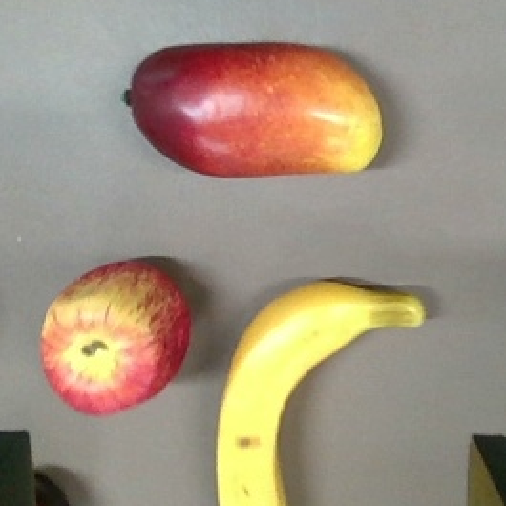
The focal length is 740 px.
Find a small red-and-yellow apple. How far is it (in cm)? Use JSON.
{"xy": [115, 333], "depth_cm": 34.6}
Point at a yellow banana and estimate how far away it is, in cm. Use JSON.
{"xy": [270, 430], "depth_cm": 37.1}
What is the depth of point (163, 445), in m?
0.42
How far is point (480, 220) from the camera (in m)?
0.37
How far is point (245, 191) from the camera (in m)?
0.39
